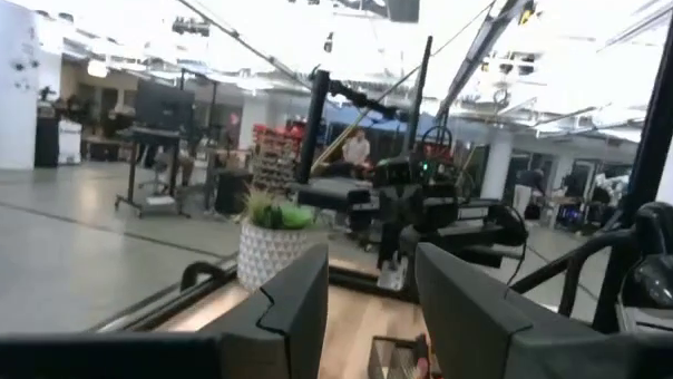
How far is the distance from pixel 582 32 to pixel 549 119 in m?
0.908

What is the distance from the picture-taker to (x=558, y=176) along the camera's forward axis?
3.987m

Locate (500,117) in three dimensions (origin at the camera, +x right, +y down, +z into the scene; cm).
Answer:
(188.9, -82.5, 412.3)

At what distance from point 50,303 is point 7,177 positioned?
2.861m

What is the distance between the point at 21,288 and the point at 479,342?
2.618m

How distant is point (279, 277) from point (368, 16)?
420.2cm

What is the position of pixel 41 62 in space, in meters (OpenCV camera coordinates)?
(-3.356, -1.439, 4.131)

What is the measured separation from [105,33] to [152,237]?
9.691 feet

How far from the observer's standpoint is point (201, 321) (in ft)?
1.568

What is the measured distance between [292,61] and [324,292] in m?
4.582

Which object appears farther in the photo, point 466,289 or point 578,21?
point 578,21

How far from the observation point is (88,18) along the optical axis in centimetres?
427.4

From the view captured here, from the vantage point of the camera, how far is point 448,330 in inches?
3.19

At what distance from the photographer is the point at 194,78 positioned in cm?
442.6

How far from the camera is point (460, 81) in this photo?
4052 millimetres

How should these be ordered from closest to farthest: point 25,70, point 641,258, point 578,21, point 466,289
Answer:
point 466,289 < point 641,258 < point 578,21 < point 25,70

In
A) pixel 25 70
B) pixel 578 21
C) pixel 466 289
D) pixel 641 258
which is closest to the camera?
pixel 466 289

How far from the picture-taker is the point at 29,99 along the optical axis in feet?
13.352

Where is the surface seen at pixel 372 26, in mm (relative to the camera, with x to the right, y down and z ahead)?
(393, -1772, 3934)

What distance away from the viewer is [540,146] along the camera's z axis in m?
4.086

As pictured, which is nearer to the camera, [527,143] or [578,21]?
[578,21]

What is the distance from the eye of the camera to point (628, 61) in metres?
3.657
